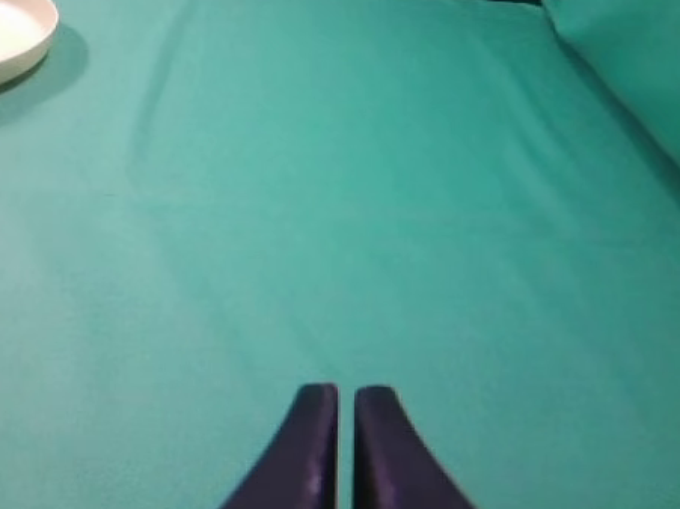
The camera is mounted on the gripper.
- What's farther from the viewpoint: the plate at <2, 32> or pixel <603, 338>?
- Probably the plate at <2, 32>.
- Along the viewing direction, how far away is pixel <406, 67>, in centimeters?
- Close to 55.1 cm.
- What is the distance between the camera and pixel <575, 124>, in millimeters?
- It's about 505 mm away.
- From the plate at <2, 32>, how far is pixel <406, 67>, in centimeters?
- Roughly 28.8 cm.
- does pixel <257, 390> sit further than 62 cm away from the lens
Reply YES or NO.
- NO
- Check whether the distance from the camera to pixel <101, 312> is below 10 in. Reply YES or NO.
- NO
